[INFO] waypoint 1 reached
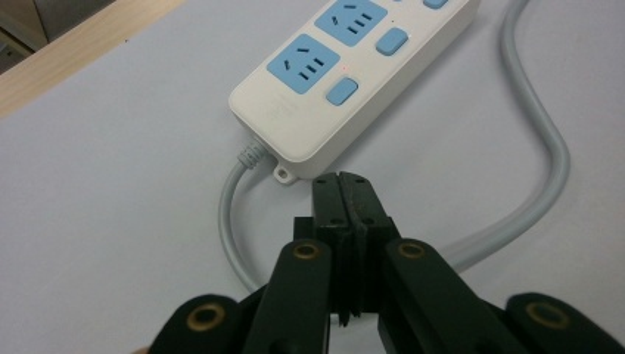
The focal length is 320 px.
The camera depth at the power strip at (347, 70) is 18.5 cm.
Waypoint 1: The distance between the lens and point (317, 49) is 19.5 cm.
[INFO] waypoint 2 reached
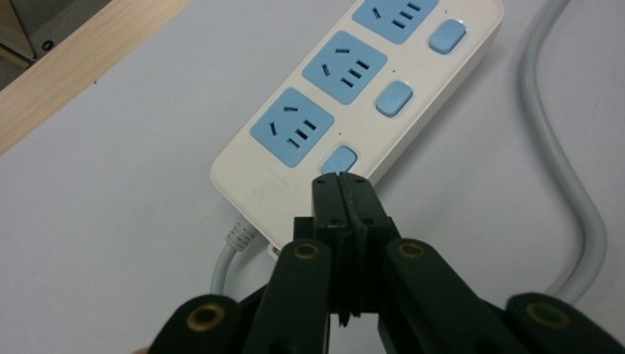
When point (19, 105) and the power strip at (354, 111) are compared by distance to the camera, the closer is the power strip at (354, 111).
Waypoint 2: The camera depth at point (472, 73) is 18.5 cm.
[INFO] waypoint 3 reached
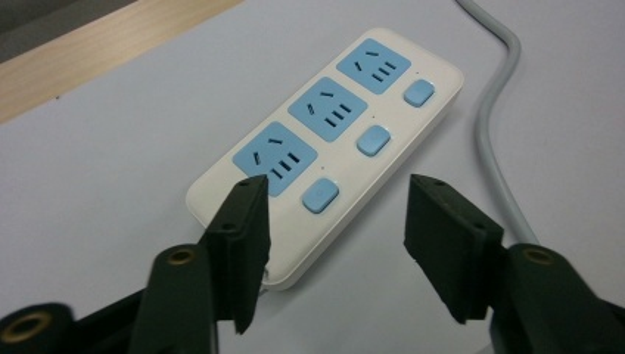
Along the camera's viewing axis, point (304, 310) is 16.7 cm out.
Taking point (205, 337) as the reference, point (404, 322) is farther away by 11.2 cm.
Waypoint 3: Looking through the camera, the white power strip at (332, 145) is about 17.3 cm away.
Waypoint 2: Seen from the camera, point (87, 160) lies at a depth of 23.2 cm.
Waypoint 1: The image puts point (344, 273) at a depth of 8.2 cm.
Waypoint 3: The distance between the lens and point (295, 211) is 15.8 cm.
